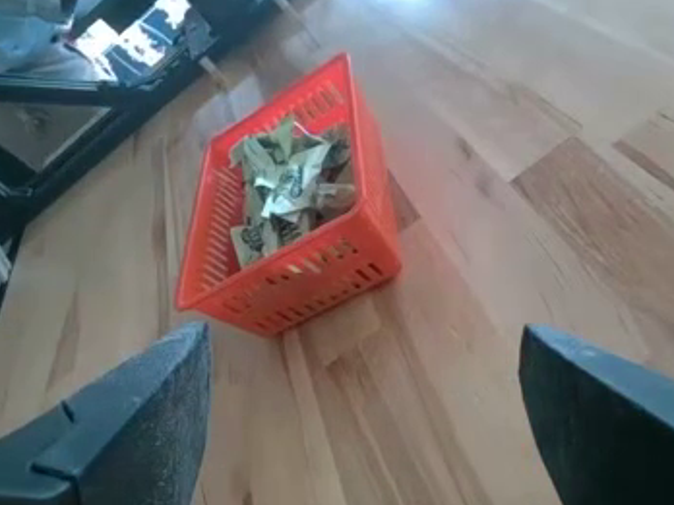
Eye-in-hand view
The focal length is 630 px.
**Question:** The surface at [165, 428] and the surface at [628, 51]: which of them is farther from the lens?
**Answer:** the surface at [628, 51]

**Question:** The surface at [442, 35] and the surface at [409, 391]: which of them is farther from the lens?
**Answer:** the surface at [442, 35]

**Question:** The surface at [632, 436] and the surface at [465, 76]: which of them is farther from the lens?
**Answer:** the surface at [465, 76]

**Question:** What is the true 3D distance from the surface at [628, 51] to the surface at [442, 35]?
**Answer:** 5.8 inches

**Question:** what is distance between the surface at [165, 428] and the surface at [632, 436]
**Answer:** 2.3 inches

